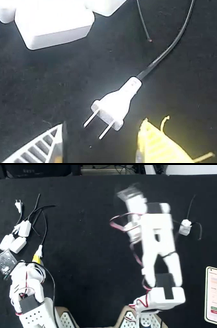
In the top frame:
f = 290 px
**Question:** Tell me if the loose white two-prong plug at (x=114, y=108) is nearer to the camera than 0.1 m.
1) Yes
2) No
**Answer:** 2

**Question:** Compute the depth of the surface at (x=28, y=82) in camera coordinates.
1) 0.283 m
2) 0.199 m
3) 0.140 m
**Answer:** 2

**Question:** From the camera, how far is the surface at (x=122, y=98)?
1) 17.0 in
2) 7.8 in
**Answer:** 2

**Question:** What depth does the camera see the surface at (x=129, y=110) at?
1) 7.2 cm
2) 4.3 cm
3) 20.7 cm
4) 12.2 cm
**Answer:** 3

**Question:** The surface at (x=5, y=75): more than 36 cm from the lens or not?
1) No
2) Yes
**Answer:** 1

